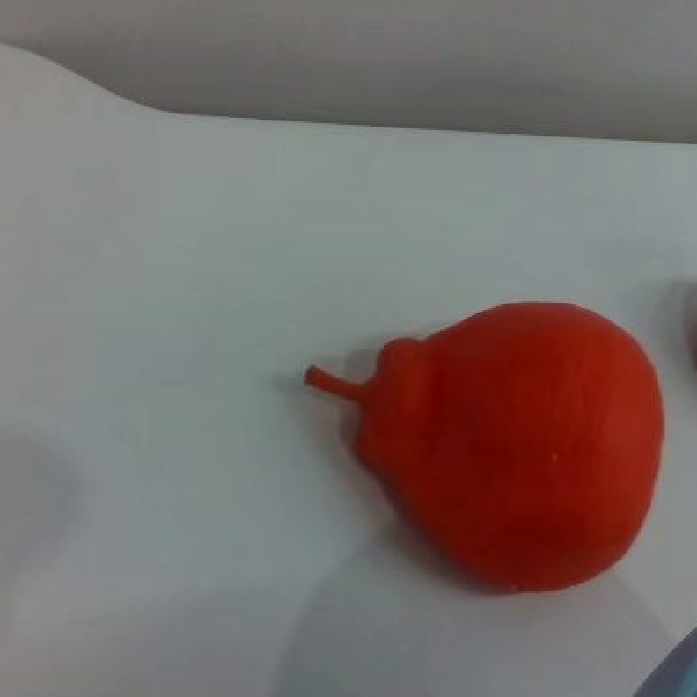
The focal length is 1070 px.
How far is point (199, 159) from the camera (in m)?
0.35
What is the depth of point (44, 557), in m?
0.27
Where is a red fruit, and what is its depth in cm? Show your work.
Position in the image: (513, 425)
Opposite edges: (462, 322), (549, 588)
Span in pixels = sqrt((549 - 462)**2 + (588 - 322)**2) = 280 px
True span ~ 7.9 cm
Depth = focal length * true span / span in pixels = 1070 * 7.9 / 280 = 30.2 cm
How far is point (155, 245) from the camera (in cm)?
32.5
